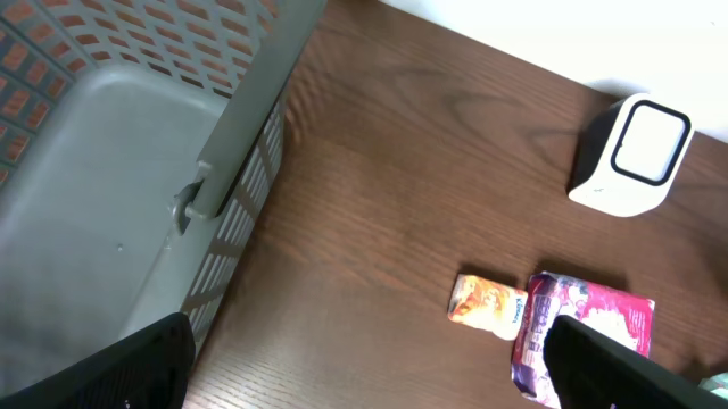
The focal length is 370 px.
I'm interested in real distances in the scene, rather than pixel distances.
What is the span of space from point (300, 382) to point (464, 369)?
181 mm

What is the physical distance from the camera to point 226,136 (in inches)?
7.44

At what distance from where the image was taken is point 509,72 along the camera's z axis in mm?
495

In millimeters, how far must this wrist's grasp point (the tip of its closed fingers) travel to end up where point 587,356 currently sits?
51

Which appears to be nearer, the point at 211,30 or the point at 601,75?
the point at 211,30

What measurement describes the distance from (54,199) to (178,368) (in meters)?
0.378

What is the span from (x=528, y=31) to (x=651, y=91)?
181mm

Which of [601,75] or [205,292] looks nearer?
[205,292]

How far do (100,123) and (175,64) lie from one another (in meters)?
0.103

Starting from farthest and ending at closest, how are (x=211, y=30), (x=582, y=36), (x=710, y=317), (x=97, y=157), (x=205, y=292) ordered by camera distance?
1. (x=710, y=317)
2. (x=582, y=36)
3. (x=97, y=157)
4. (x=211, y=30)
5. (x=205, y=292)

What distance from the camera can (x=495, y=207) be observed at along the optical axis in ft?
1.490

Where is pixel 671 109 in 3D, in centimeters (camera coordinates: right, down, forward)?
(33.7, -10.5, 40.3)

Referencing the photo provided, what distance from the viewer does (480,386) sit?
410 mm

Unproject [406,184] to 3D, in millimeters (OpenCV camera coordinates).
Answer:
(49, -25, 446)

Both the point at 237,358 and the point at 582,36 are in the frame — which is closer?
the point at 237,358

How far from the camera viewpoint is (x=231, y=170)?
18.5cm

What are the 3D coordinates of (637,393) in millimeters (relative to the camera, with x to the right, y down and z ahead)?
(48, 34, 65)

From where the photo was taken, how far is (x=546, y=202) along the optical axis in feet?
1.520

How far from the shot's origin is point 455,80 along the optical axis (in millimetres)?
483

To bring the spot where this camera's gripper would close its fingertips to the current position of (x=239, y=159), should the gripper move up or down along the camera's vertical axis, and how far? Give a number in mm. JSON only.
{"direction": "up", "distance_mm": 57}

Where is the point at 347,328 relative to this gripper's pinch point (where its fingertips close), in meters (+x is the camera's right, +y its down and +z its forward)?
(-0.019, 0.103, 0.311)

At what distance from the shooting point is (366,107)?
0.460m

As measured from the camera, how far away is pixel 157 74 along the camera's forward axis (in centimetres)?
39.3

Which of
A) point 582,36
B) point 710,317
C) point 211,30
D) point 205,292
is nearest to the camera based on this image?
point 205,292

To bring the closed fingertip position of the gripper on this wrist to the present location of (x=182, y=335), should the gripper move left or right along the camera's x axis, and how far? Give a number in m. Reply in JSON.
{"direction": "left", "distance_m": 0.047}

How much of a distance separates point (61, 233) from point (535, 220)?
1.697 feet

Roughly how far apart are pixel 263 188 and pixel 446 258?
0.729ft
